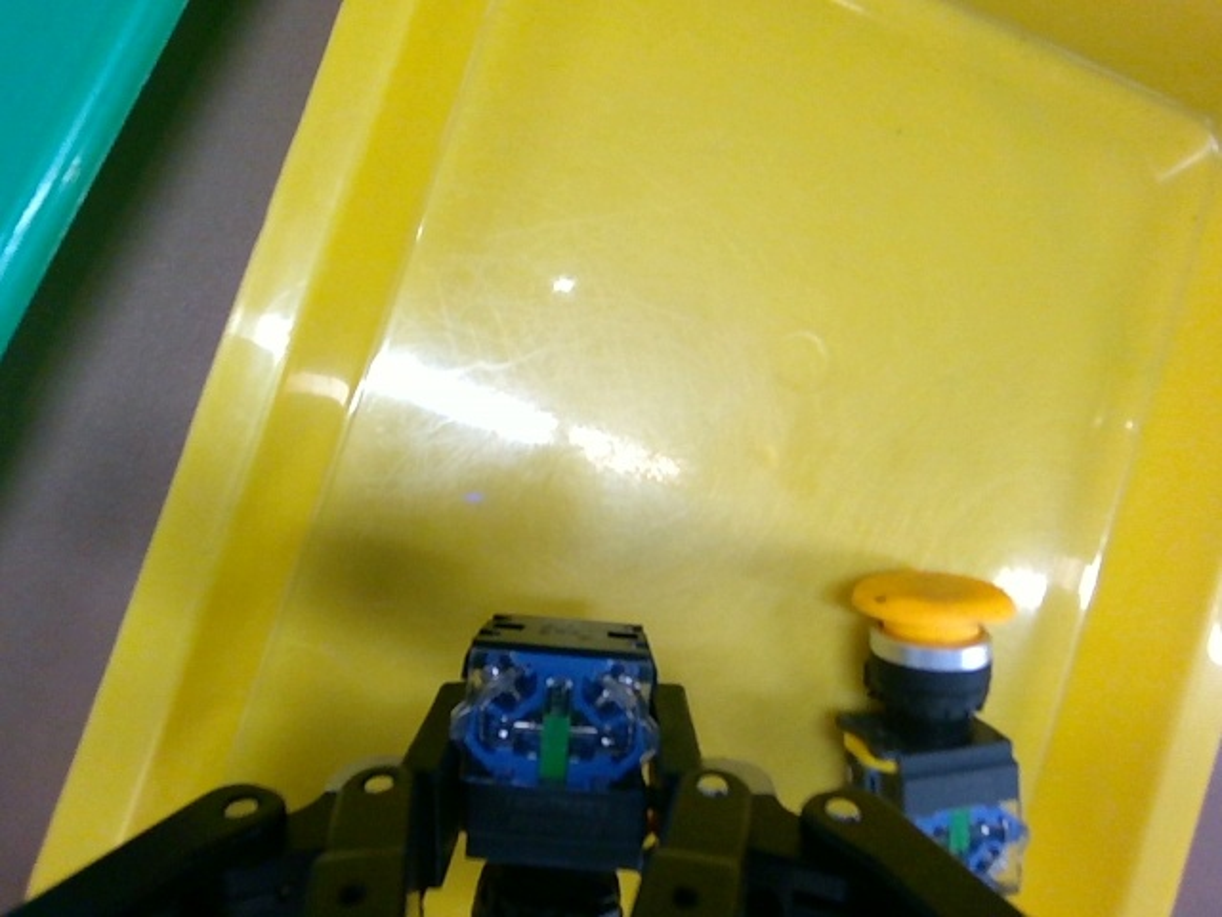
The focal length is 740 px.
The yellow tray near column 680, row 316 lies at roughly 8 in from the camera.
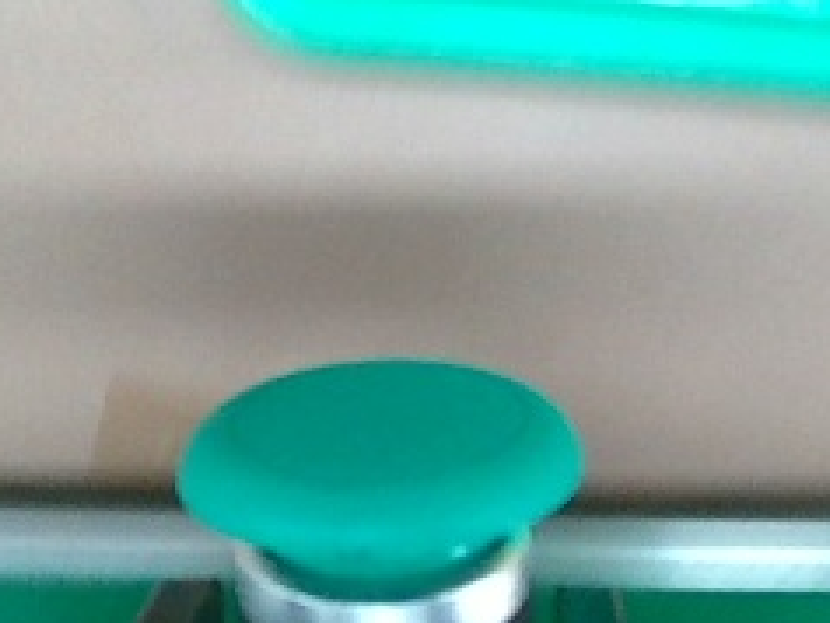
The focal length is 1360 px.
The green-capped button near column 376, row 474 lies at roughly 5 in from the camera.
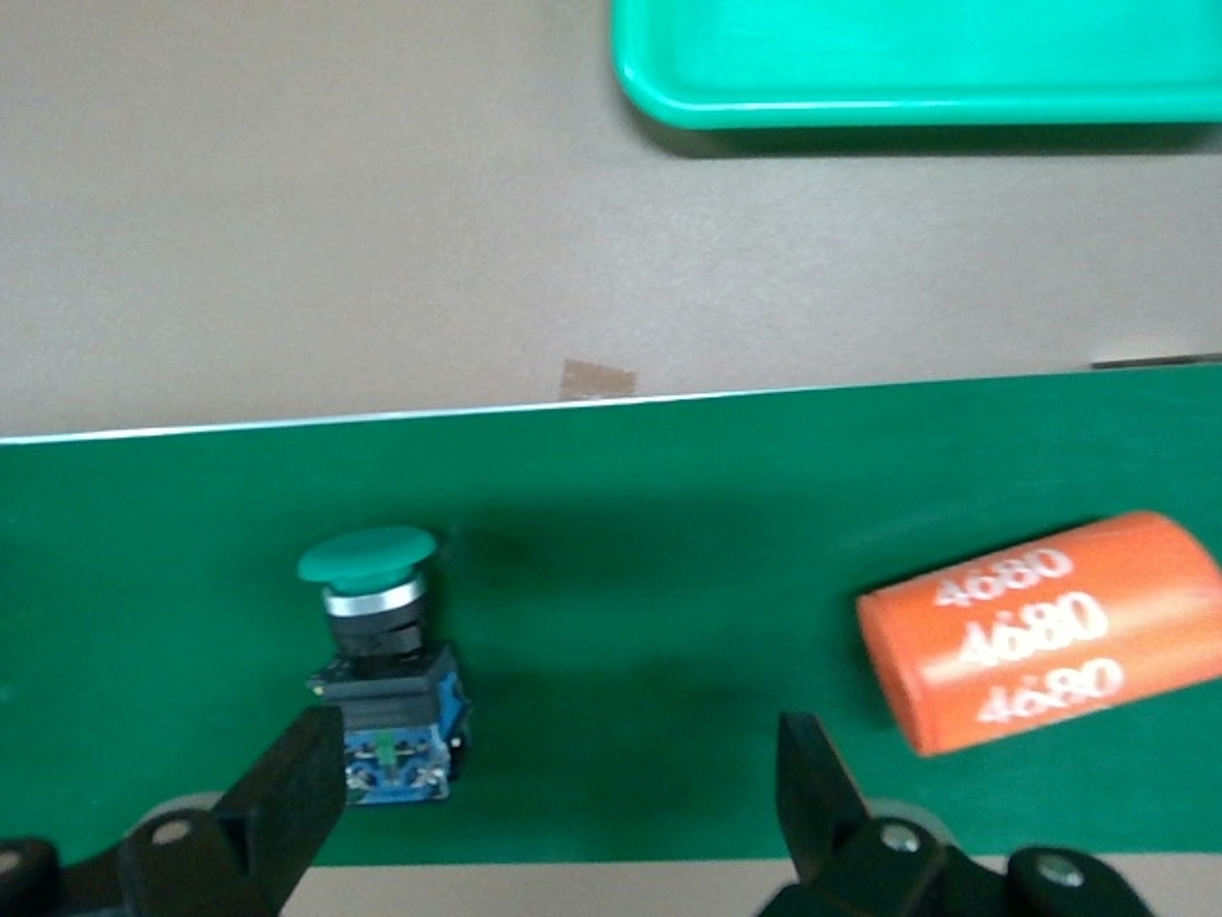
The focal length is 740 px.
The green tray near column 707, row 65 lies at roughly 11 in from the camera.
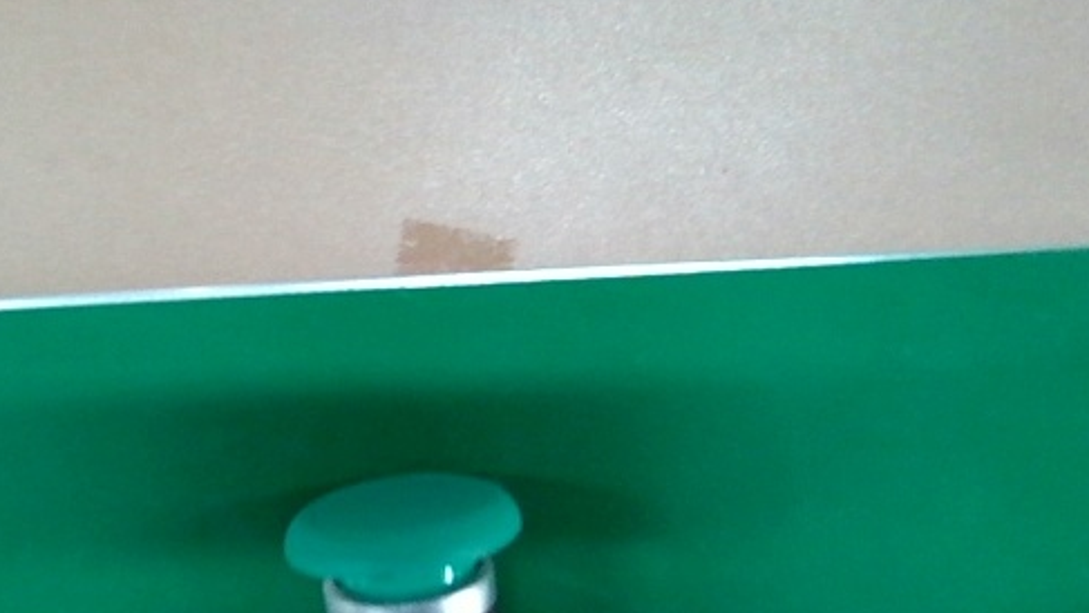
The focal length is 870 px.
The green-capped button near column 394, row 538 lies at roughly 6 in from the camera.
